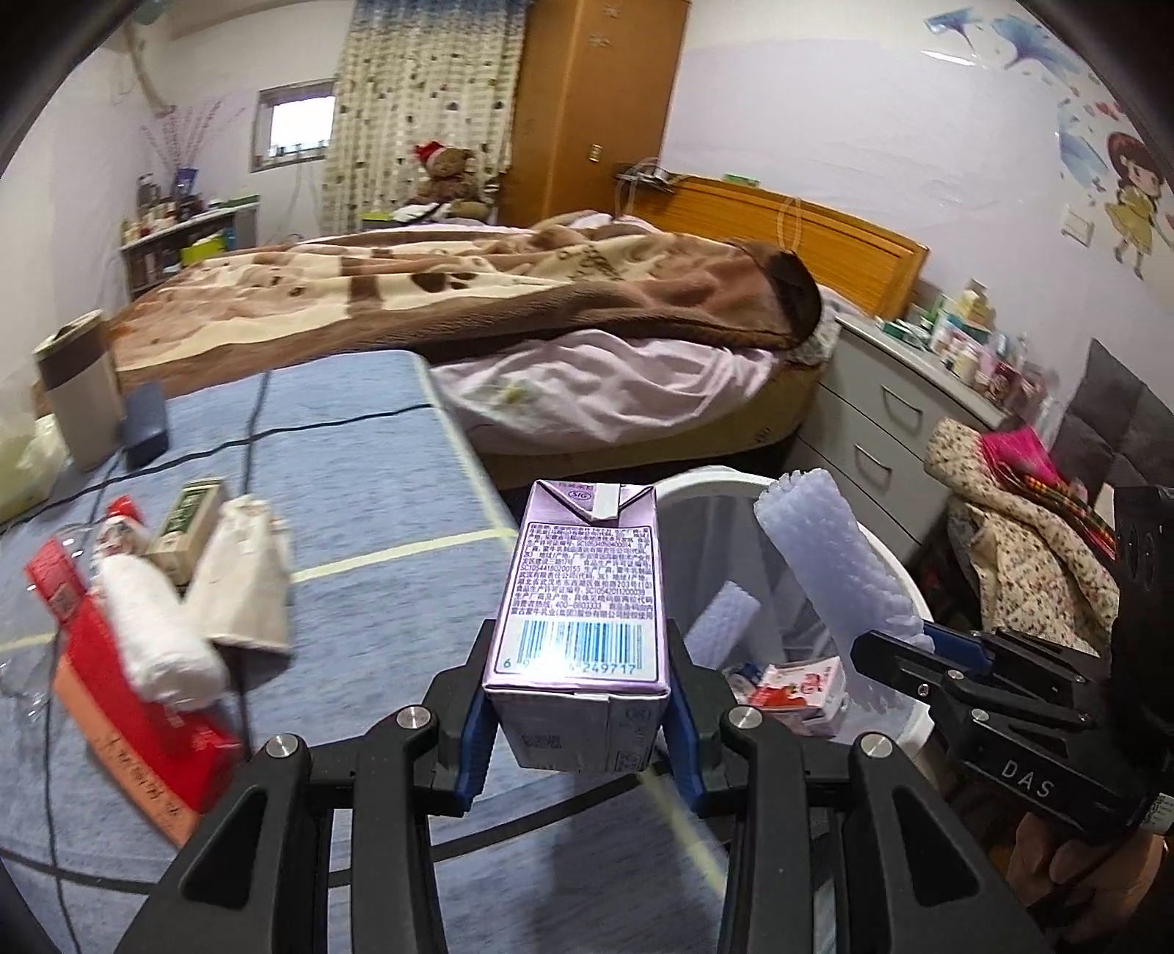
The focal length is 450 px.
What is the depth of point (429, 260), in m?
0.87
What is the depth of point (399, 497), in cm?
26.6
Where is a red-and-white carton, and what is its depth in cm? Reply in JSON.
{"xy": [797, 690], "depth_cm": 29.0}
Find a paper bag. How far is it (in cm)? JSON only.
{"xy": [239, 580], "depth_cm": 16.8}
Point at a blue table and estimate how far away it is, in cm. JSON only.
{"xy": [353, 455], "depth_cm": 29.0}
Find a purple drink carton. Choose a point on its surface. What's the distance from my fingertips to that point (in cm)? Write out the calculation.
Where the fingertips would meet: at (581, 632), depth ≈ 13.1 cm
Purple drink carton: at (584, 594), depth ≈ 10.0 cm
Ahead = object depth - fingertip depth = 10.0 - 13.1 = -3.1 cm
Right of the fingertips ≈ 0.1 cm
Down from the fingertips ≈ -1.7 cm
Straight-line distance = √(ahead² + right² + down²) = √((-3.1)² + 0.1² + (-1.7)²) = 3.5 cm
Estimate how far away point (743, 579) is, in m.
0.37
